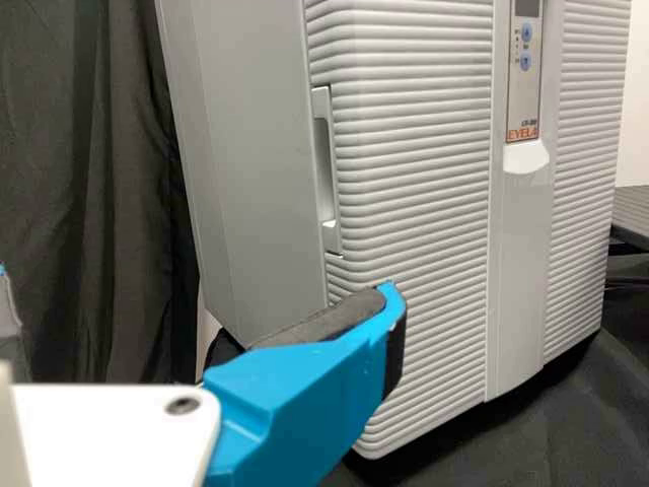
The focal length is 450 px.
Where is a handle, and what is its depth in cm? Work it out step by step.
Location: (320, 98)
Endpoints: (319, 86), (331, 252)
Size in pixels = √((331 − 319)² + (252 − 86)²) = 166 px
Real size ≈ 10.1 cm
Depth = focal length × real size ÷ size in pixels = 450 × 10.1 ÷ 166 = 27.4 cm
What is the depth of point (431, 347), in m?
0.320
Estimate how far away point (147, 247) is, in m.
0.738
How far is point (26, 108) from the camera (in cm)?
67.8
